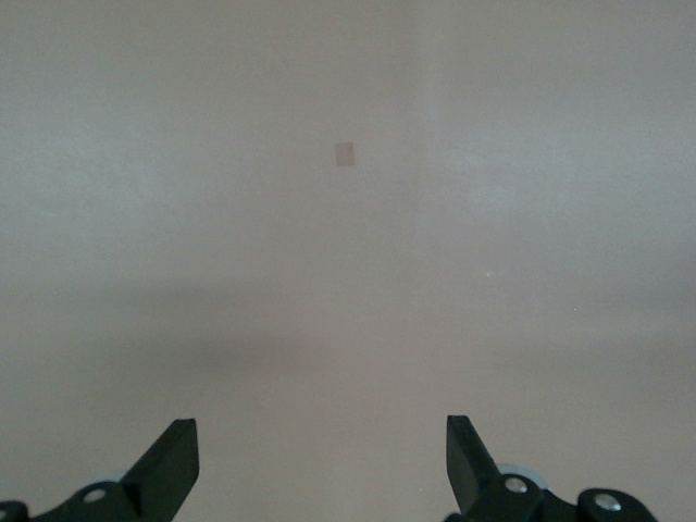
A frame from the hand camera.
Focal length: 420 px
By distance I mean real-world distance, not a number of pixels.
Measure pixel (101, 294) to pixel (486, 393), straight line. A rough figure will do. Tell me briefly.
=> The 3D distance between pixel (101, 294) and pixel (486, 393) comes to 54 cm.
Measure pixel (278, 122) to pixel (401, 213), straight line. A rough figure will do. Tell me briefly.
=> The 3D distance between pixel (278, 122) and pixel (401, 213) comes to 20 cm.
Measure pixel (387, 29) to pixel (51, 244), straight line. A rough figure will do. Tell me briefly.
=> The 3D distance between pixel (387, 29) and pixel (51, 244) comes to 52 cm.
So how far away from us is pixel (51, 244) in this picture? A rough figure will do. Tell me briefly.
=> The distance between the lens and pixel (51, 244) is 55 cm.
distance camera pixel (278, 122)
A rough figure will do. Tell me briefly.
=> The depth of pixel (278, 122) is 53 cm.
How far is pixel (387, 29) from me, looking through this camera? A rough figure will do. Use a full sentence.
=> From the viewpoint of this photo, pixel (387, 29) is 52 cm away.
